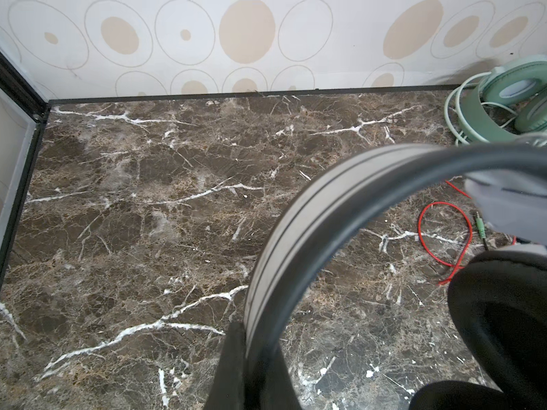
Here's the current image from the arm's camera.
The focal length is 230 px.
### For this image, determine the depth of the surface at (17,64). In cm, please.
36.5 cm

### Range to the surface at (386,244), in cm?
40.7 cm

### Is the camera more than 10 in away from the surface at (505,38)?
Yes

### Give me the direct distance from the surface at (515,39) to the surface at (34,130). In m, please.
1.033 m

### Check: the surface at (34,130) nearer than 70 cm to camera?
Yes

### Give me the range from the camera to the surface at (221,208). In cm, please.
38.3 cm

